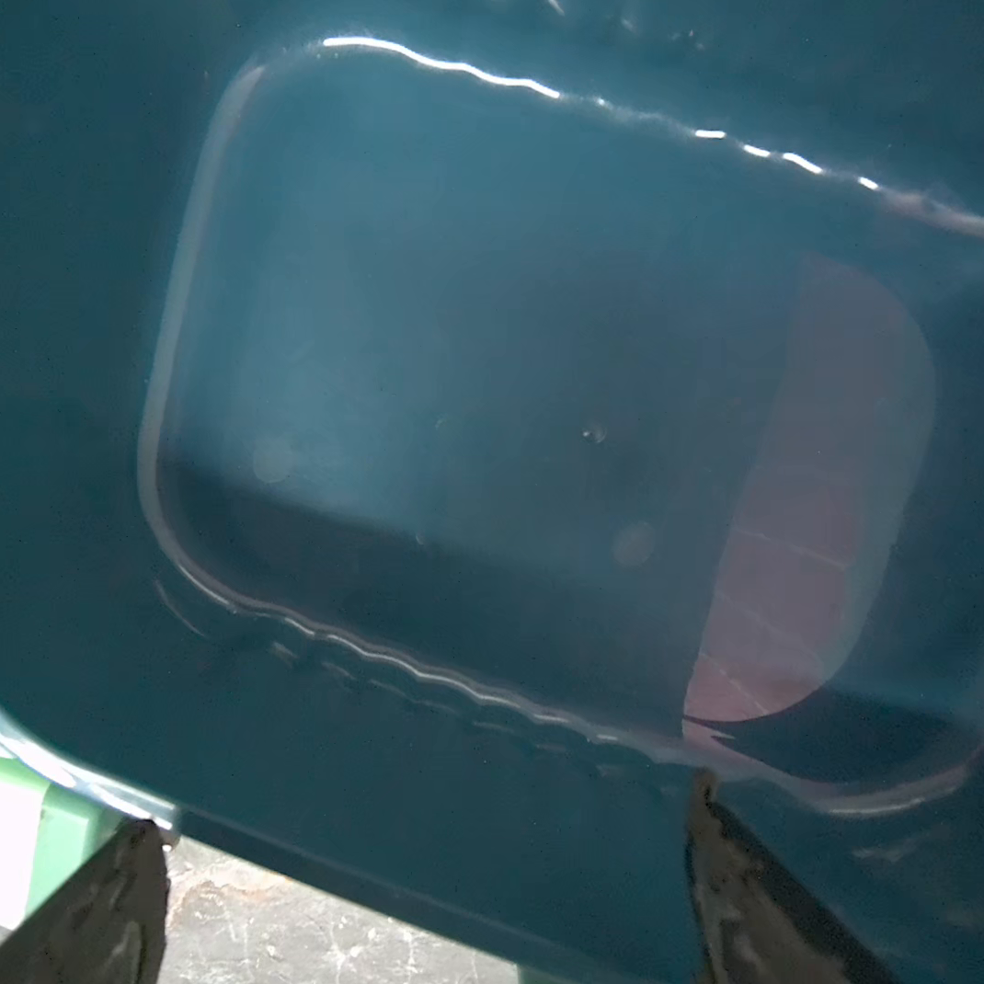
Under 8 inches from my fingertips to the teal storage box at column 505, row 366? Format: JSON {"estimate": true}
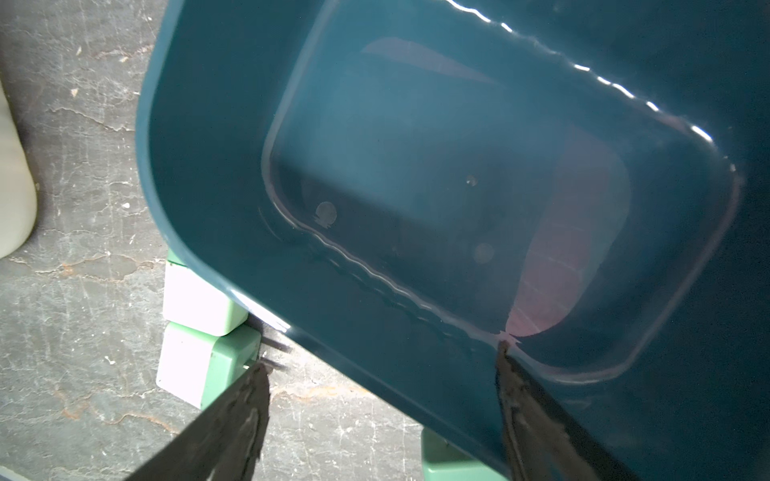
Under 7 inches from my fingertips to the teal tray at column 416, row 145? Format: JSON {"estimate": true}
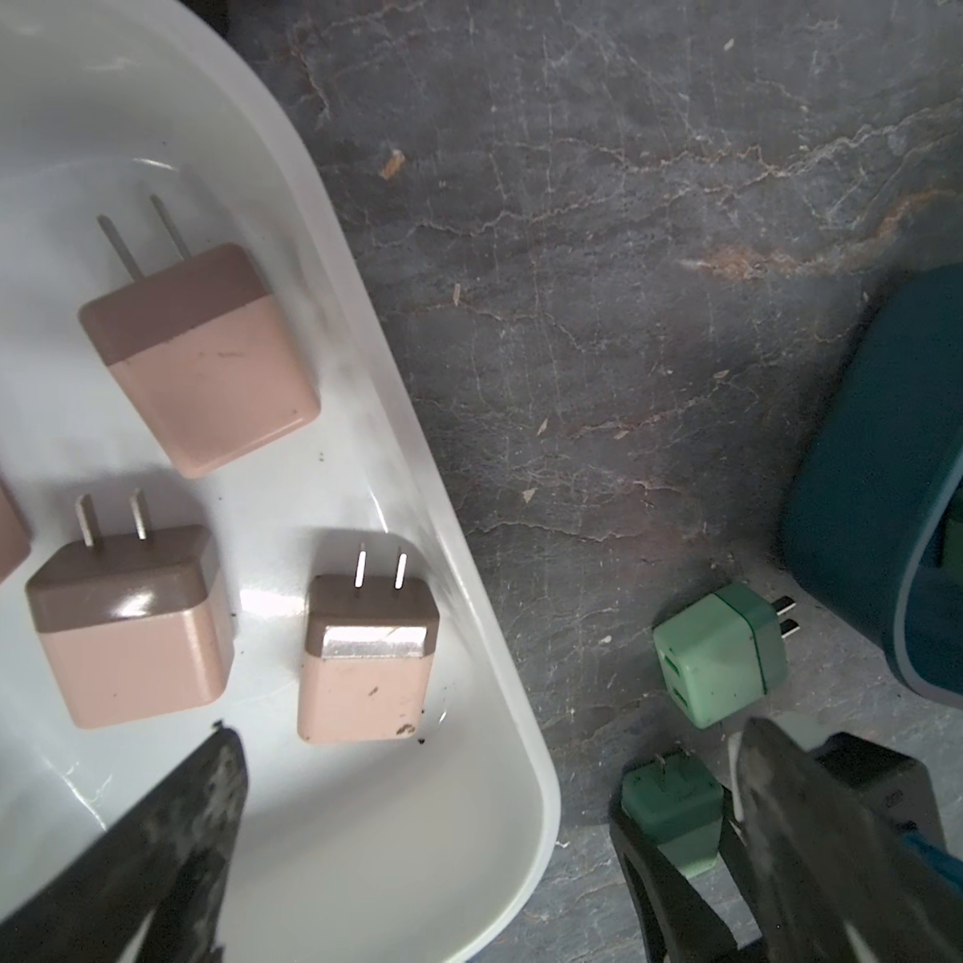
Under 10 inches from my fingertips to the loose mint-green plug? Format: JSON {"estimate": true}
